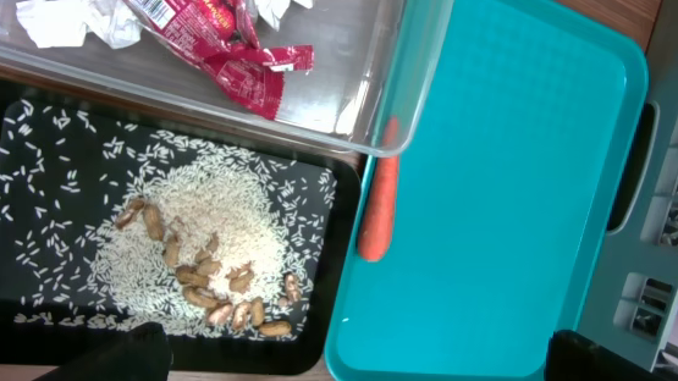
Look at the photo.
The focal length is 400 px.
With col = int(2 * x / width), which index would the red wrapper get, column 1 or column 0? Answer: column 0
If you read the image row by row starting at the bottom edge, which of the red wrapper or the orange carrot comes up first? Answer: the orange carrot
Would an arrow drawn from the gripper pointing away from the red wrapper aim to the left or right? Answer: right
Suppose the image is mirrored so that its left and right trade places. Is the teal tray seen at x=451, y=312 then on the left or right side? Answer: left
